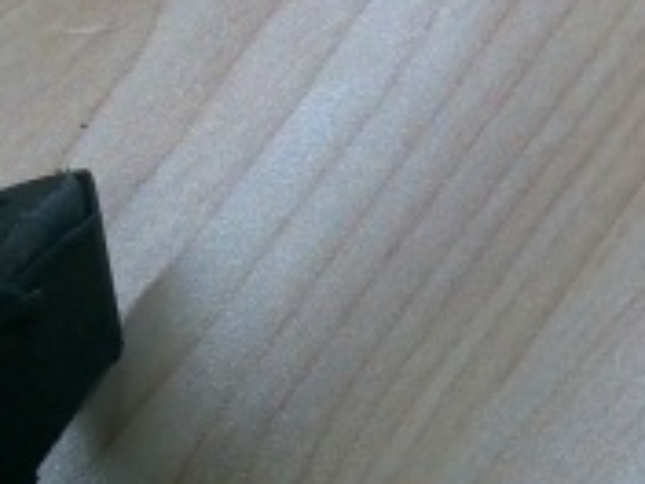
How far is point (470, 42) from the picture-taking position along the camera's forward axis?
0.353ft

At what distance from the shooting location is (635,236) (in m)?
0.095

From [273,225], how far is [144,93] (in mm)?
27

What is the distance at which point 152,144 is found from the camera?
0.108 m

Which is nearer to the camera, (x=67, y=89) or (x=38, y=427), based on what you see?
(x=38, y=427)

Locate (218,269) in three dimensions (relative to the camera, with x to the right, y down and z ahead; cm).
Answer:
(-1.2, 0.3, 10.0)

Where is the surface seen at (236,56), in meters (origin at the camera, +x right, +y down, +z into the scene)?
(-0.011, -0.025, 0.111)

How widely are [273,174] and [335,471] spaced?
0.038 meters

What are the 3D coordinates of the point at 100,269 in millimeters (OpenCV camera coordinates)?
(-22, 3, 84)

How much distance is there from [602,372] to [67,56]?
0.270 feet

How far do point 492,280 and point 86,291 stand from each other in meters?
0.045

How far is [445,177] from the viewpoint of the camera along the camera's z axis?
101 millimetres

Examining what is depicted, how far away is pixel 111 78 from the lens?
0.368 ft

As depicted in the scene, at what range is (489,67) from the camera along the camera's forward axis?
0.106 m

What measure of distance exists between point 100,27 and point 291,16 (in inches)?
1.04

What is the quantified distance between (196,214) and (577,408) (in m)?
0.052

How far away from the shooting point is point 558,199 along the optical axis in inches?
3.84

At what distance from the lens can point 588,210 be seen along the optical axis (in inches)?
3.81

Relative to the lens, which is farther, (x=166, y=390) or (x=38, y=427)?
(x=166, y=390)

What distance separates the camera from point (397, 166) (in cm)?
10.2
